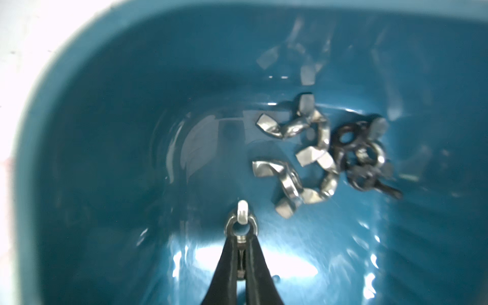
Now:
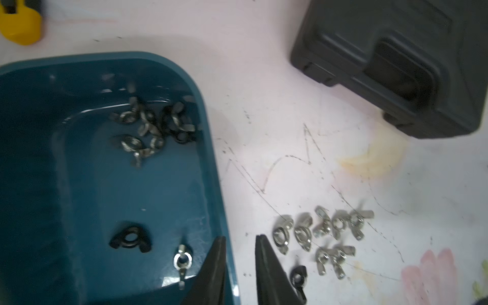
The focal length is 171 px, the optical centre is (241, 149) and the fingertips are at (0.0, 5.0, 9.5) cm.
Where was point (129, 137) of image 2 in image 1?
[284, 164]
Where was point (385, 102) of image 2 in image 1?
out of view
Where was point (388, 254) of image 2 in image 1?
out of view
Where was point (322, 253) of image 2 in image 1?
out of view
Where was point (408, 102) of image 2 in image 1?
out of view
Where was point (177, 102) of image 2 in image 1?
[377, 118]
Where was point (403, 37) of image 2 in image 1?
out of view
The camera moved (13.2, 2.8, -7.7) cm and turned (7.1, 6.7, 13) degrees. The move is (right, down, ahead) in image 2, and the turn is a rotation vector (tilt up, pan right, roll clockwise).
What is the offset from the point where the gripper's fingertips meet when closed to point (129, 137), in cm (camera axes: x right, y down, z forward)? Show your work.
Match in image 1: (284, 164)
Lens distortion: small
With the camera's turn undone = (284, 164) rotated by (-7.1, -6.7, -13) degrees = (268, 177)
Disparity in x = 268 - 129 = 139 px
Pixels from centre = 268 - 241 = 27 px
Depth = (focal length * move right - pixels from centre * move ahead) / disparity = (171 * 13.2 - 27 * (-7.7)) / 139 = (2257.2 - (-207.9)) / 139 = 2465.1 / 139 = 17.7 cm
Right of the camera = (x - centre x) * depth / focal length = (129 - 241) * 17.7 / 171 = -11.6 cm
Down from the camera = (y - centre y) * depth / focal length = (137 - 149) * 17.7 / 171 = -1.2 cm
Offset = (right, down, depth) - fingertips = (-11.6, -1.2, 17.7) - (0.0, 5.0, 9.5) = (-11.6, -6.2, 8.2) cm
Would closing now pinch that exact spot? no
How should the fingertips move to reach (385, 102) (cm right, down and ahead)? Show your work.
Match in image 1: out of view, so can't triangulate
Depth ≈ 19.6 cm
Right of the camera ≈ 16.6 cm
Down from the camera ≈ -5.1 cm
Offset = (right, down, depth) - fingertips = (16.6, -5.1, 19.6) - (0.0, 5.0, 9.5) = (16.6, -10.1, 10.1) cm
Would closing now pinch that exact spot? no
